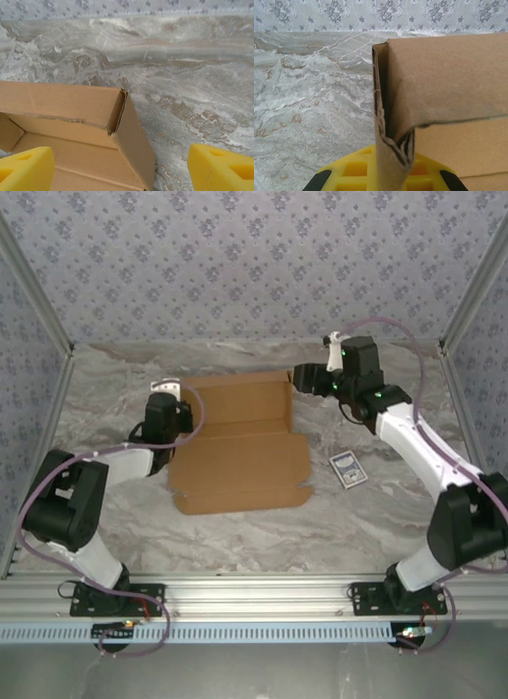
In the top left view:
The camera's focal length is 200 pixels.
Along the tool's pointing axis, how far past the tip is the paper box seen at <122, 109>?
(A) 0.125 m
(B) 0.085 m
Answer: B
